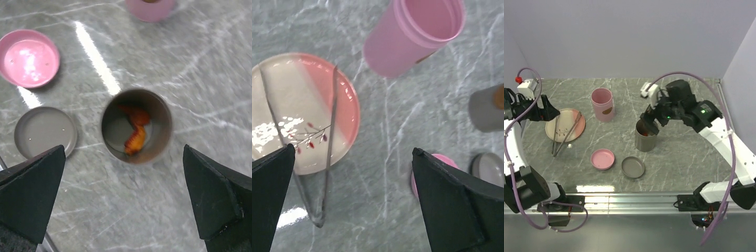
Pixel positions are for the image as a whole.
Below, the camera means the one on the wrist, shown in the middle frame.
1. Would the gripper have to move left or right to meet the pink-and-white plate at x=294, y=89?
That's left.
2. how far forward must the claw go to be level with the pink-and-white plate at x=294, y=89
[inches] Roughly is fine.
Approximately 8 in.
